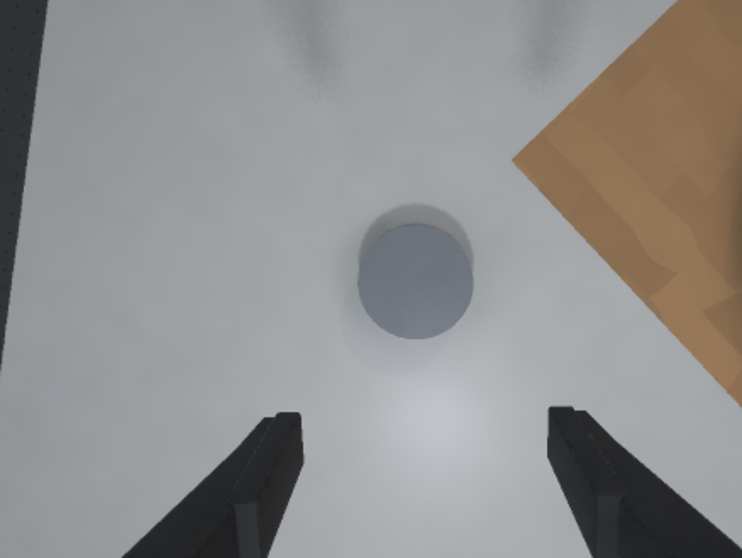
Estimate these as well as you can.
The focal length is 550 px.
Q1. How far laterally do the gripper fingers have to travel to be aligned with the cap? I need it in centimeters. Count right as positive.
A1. -0.3

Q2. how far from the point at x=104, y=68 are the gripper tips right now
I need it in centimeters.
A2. 25.0

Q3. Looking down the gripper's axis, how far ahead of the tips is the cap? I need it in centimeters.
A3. 13.2

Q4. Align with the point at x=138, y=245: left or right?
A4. left

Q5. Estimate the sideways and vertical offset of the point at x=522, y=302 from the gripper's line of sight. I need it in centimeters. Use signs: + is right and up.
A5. 5.2, 0.0

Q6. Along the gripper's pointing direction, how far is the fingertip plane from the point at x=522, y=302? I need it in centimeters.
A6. 14.4

